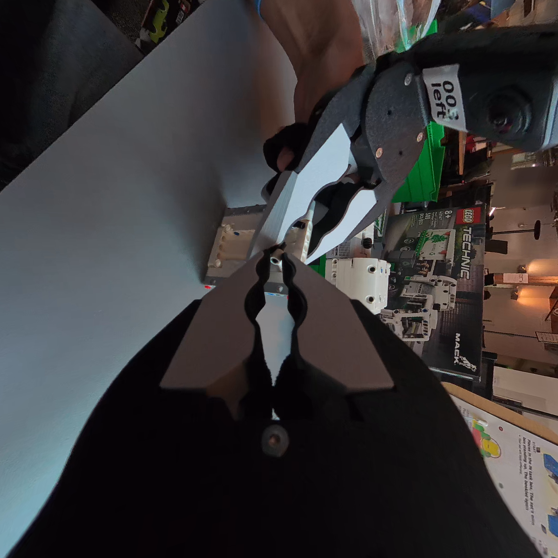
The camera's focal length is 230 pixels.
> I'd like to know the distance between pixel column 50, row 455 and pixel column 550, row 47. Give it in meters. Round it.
Looks like 0.30 meters.
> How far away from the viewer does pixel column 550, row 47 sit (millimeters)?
Close to 91 millimeters.
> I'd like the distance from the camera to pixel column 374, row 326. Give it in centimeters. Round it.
8 centimeters from the camera.
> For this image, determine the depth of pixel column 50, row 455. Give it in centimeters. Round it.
Approximately 13 centimeters.
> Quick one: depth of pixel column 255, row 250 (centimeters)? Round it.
The depth is 16 centimeters.
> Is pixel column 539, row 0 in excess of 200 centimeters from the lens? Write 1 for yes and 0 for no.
1
